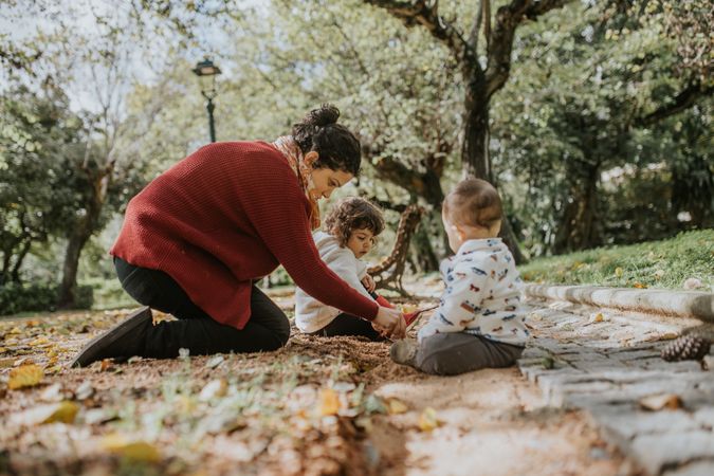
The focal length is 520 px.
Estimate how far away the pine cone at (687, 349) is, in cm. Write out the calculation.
Opposite edges: (664, 347), (713, 345)
Real size ~ 22.4 cm
Size in pixels = sqrt((713 - 664)**2 + (347 - 345)**2) = 49 px
Depth = focal length * real size / size in pixels = 520 * 22.4 / 49 = 237.7 cm
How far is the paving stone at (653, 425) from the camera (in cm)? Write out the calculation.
Opposite edges: (597, 424), (700, 424)
Real size ~ 31.1 cm
Size in pixels = 700 - 597 = 103 px
Depth = focal length * real size / size in pixels = 520 * 31.1 / 103 = 157.0 cm
